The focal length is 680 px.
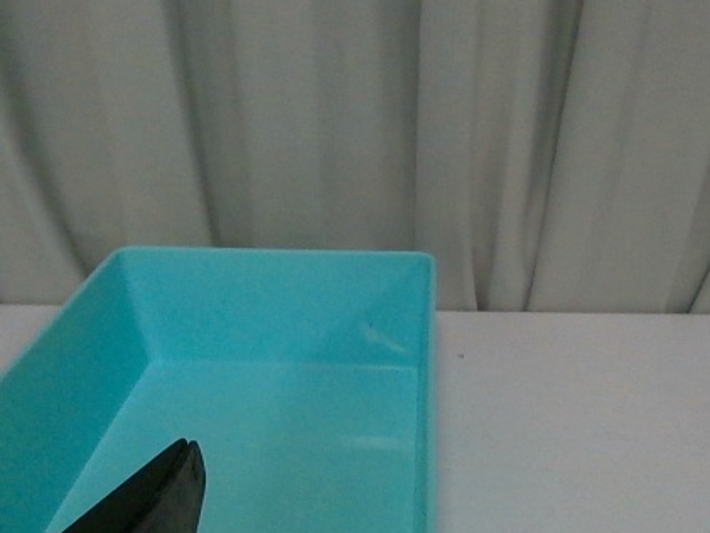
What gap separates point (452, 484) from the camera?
0.43 meters

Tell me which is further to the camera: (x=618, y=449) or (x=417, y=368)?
(x=417, y=368)

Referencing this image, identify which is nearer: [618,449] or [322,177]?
[618,449]

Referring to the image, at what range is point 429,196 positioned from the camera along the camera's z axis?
21.92 inches

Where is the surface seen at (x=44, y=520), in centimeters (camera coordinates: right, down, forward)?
(-18.7, 15.4, 41.0)

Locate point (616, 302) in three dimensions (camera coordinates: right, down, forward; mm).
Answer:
(243, 33, 608)

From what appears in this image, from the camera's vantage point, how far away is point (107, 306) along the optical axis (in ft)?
1.65

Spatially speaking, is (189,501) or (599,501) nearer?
(189,501)

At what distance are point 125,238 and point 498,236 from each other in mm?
321

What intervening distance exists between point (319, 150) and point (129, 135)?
147 mm

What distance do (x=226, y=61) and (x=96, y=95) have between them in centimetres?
10.6

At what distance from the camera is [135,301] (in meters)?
0.54

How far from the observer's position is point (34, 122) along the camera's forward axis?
55.7cm

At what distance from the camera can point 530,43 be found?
1.619ft

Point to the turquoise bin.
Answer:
(429, 397)

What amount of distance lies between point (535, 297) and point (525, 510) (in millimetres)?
247

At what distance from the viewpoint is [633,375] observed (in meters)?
0.53

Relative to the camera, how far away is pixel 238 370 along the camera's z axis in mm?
548
